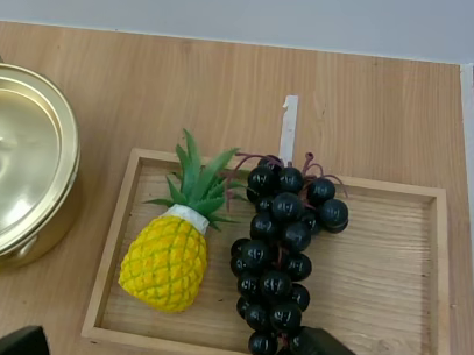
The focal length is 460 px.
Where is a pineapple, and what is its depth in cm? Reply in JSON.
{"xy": [164, 264], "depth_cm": 30.1}
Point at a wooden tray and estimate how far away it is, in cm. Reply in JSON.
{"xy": [376, 284], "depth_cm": 34.9}
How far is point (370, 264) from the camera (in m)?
0.355
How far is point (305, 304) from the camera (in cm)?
30.4
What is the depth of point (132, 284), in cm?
30.2
